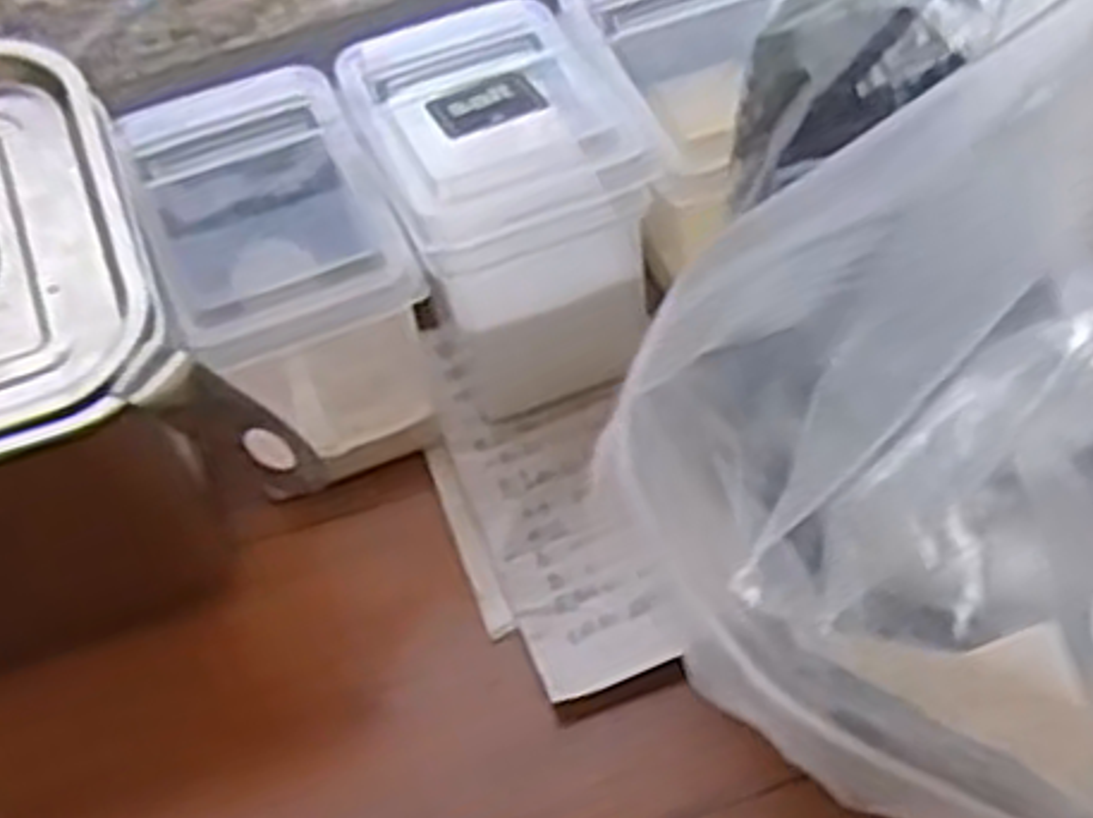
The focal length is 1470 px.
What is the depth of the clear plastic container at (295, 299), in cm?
51.2
